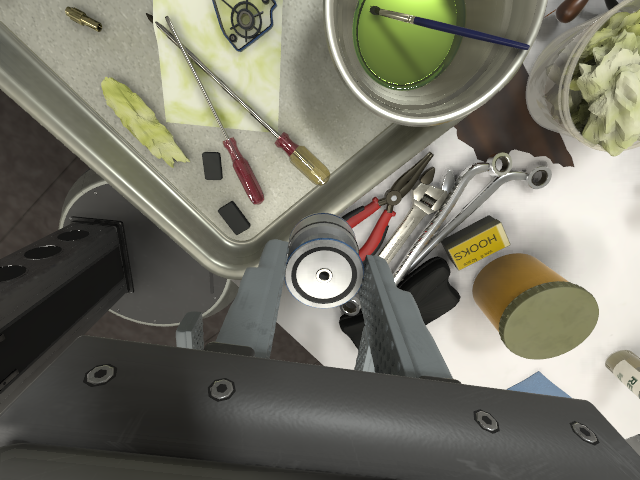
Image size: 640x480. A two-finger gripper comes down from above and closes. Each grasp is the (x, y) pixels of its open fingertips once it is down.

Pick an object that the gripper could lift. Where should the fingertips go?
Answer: [[220, 225], [249, 210]]

